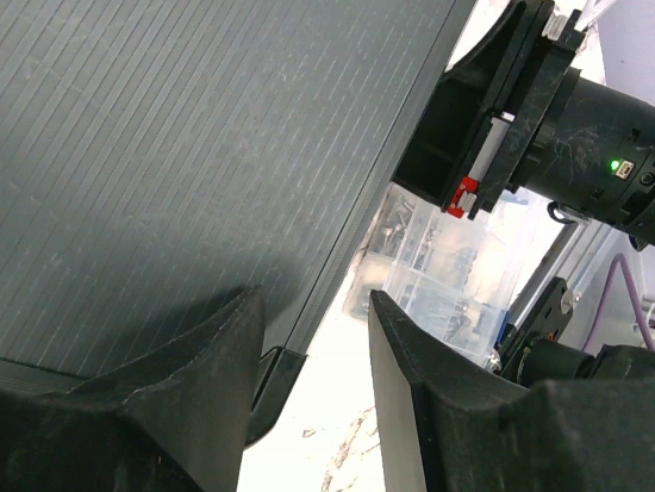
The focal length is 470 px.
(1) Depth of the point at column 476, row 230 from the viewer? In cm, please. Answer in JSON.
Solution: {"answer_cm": 38.5}
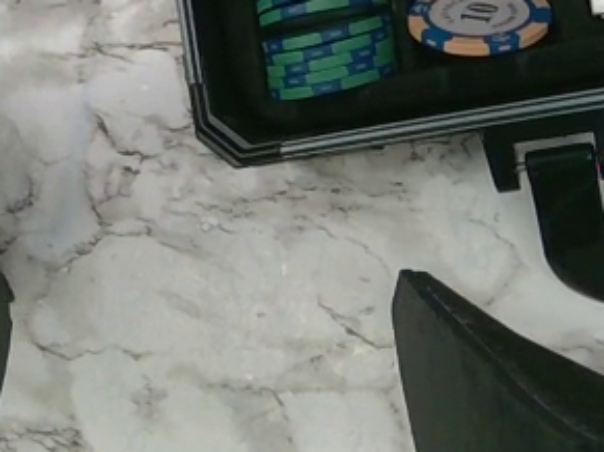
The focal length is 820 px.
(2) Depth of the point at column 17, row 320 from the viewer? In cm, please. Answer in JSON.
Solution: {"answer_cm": 33.4}
